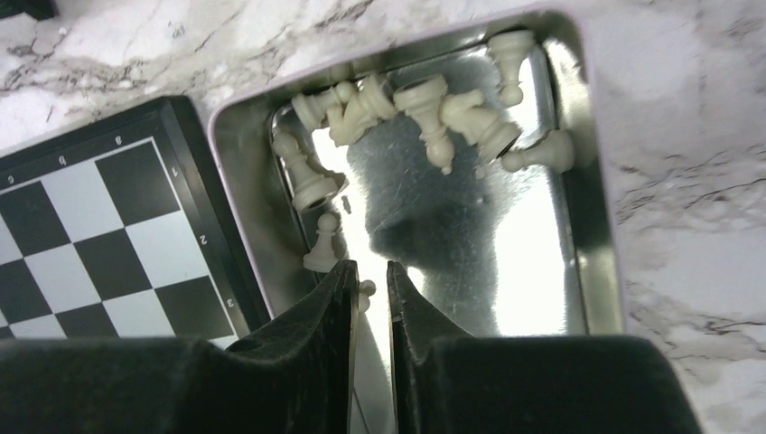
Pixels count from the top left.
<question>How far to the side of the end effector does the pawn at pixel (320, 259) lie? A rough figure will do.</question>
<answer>Just about 2cm to the left.</answer>
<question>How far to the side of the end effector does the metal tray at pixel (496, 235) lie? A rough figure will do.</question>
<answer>Just about 5cm to the right.</answer>
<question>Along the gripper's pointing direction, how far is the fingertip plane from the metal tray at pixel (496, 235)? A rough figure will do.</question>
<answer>Looks like 2cm.</answer>
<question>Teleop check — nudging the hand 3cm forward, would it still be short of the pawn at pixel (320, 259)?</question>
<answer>No</answer>
